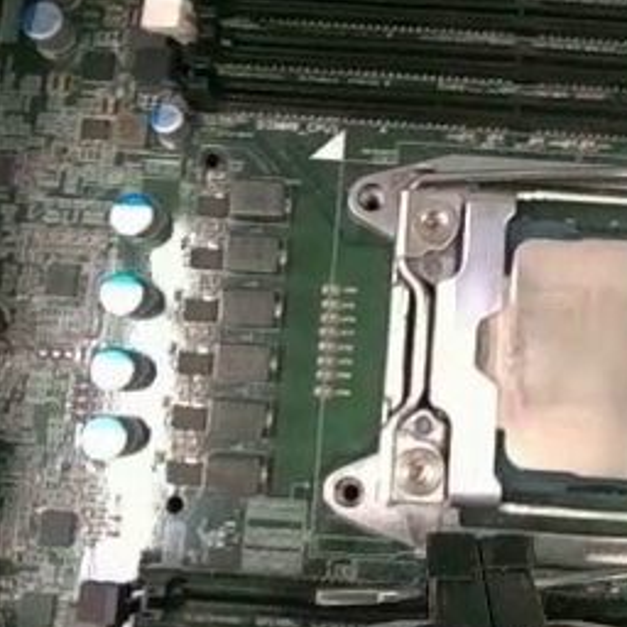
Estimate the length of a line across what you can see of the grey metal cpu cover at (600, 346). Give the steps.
Real size ~ 7.5 cm
Opposite edges: (598, 566), (602, 167)
Size in pixels = sqrt((602 - 598)**2 + (566 - 167)**2) = 399 px
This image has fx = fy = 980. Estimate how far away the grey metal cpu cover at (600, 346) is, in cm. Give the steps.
Depth = focal length * real size / size in pixels = 980 * 7.5 / 399 = 18.4 cm
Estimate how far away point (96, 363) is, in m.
0.18
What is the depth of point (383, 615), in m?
0.17
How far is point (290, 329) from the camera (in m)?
0.19
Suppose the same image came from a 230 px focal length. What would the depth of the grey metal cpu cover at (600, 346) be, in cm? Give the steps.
Depth = focal length * real size / size in pixels = 230 * 7.5 / 399 = 4.3 cm
